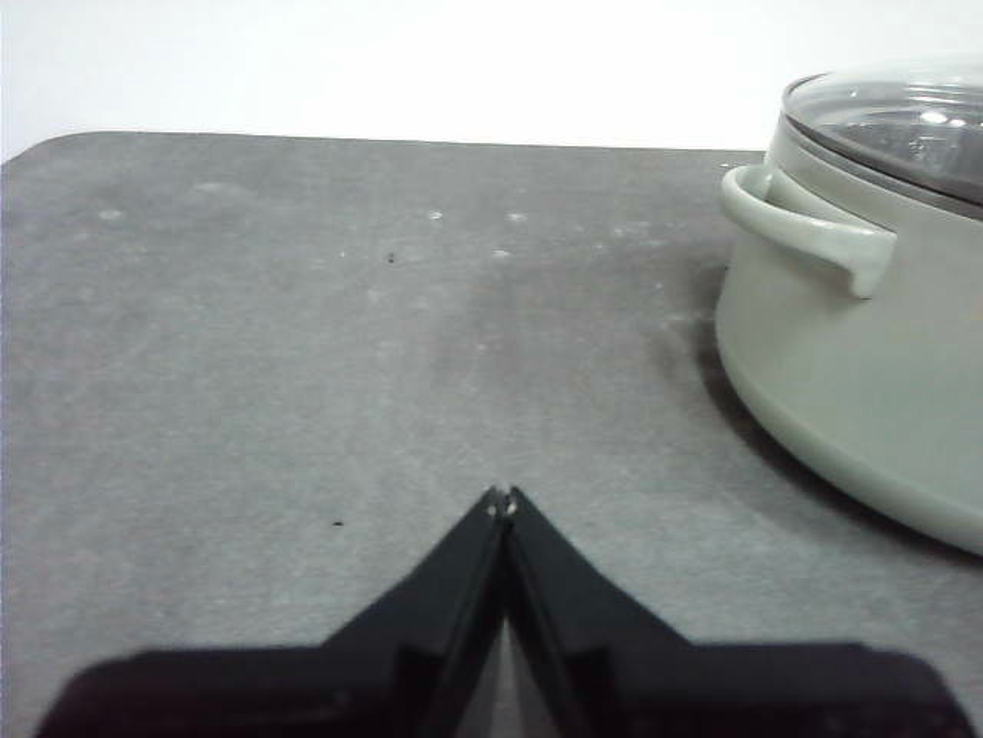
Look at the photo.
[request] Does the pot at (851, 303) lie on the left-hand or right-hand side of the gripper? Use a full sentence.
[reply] To reach the pot at (851, 303), the hand has to go right.
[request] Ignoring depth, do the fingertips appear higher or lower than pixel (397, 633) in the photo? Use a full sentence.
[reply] The fingertips are higher in the photo.
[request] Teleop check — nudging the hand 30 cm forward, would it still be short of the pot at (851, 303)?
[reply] no
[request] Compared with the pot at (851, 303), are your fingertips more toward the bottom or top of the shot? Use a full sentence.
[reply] The fingertips are closer to the bottom edge than the pot at (851, 303).
